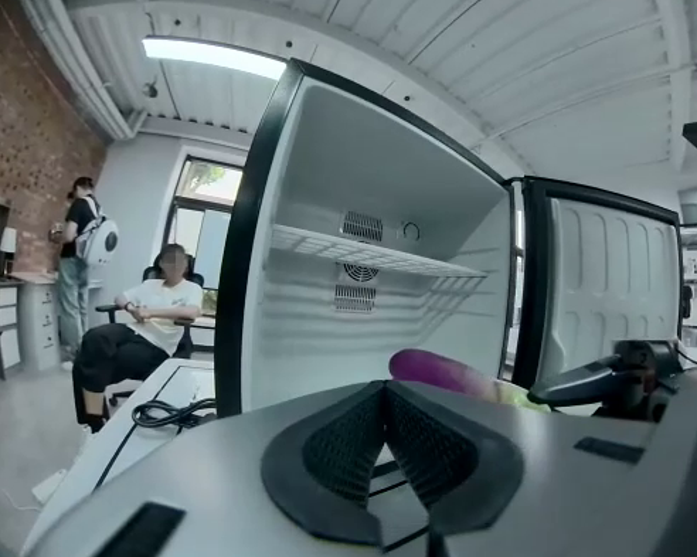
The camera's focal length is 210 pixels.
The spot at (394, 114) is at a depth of 0.208 meters.
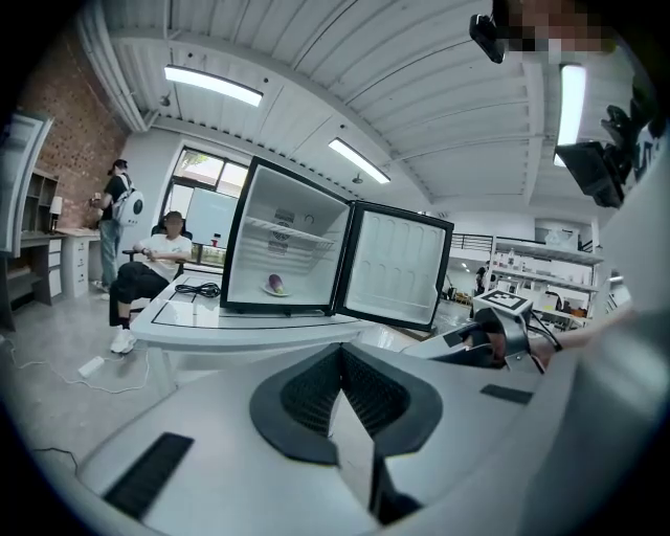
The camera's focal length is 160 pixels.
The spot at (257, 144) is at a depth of 2.375 meters.
